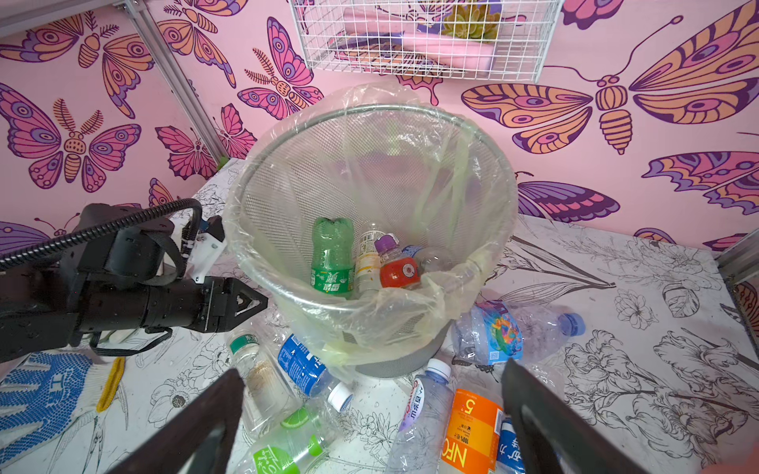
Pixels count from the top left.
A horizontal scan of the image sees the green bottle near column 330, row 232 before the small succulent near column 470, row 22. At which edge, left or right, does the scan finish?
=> Right.
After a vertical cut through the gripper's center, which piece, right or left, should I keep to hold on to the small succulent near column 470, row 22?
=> Right.
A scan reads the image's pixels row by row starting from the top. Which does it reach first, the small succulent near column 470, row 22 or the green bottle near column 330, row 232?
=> The small succulent.
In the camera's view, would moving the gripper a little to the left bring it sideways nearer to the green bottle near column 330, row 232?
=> Yes.
